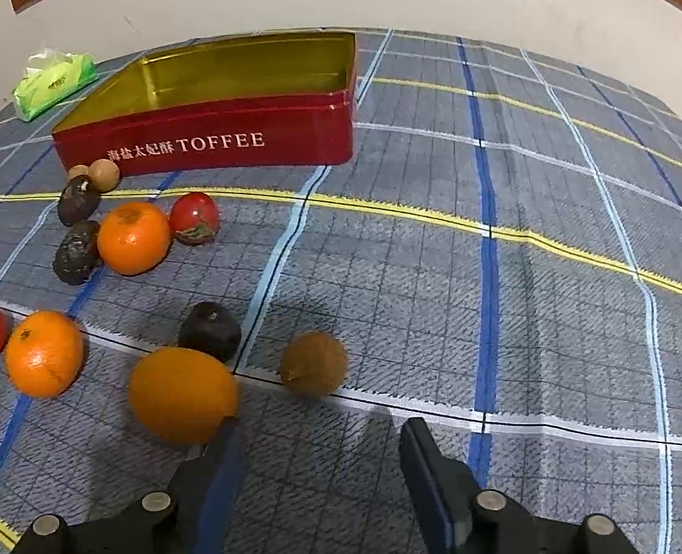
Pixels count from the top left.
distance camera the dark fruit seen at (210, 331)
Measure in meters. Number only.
0.147
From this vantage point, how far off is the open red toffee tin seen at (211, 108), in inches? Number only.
8.6
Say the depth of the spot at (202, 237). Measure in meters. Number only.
0.194
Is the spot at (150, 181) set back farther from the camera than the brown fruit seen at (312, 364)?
Yes
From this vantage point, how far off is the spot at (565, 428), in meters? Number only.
0.133
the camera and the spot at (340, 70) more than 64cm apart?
No
